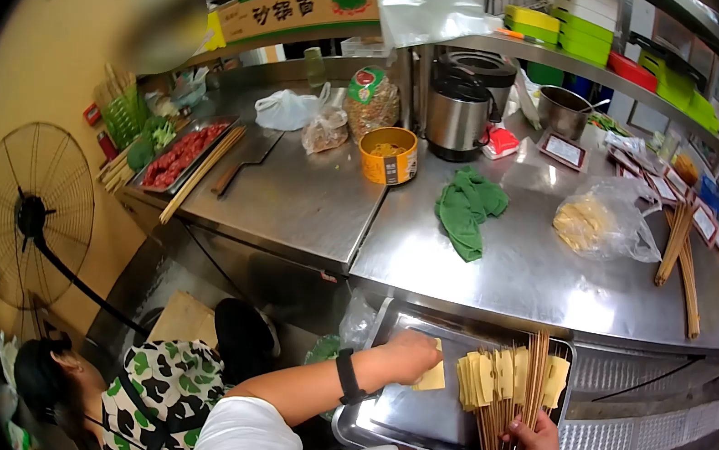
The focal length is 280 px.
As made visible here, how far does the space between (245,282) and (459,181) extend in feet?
2.98

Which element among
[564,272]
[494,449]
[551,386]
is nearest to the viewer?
[494,449]

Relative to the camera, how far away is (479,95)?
1.631ft

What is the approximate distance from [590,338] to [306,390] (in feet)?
1.57

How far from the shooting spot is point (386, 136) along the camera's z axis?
611 millimetres

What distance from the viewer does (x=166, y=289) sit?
1524 mm

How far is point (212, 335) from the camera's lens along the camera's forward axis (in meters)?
0.84

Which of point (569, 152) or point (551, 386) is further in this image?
point (569, 152)

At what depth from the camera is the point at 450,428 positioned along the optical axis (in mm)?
370

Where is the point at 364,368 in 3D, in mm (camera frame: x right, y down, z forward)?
(5, 185, 329)

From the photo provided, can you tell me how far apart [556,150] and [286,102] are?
811mm

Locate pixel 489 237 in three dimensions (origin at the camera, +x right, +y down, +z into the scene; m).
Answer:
(0.239, 0.023, 0.477)

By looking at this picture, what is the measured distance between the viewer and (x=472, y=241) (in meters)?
0.47

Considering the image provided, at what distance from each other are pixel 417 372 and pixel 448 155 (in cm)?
48.0

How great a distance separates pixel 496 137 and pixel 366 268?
45.3cm

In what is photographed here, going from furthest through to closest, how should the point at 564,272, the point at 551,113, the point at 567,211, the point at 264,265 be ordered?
1. the point at 264,265
2. the point at 551,113
3. the point at 567,211
4. the point at 564,272

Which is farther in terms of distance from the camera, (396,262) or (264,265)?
(264,265)

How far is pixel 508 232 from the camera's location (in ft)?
1.58

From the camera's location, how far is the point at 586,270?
392mm

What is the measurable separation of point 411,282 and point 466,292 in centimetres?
9.2

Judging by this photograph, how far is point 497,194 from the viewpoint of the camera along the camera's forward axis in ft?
1.64

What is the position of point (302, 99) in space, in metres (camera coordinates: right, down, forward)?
(-0.181, -0.386, 0.791)

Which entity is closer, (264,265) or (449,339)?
(449,339)
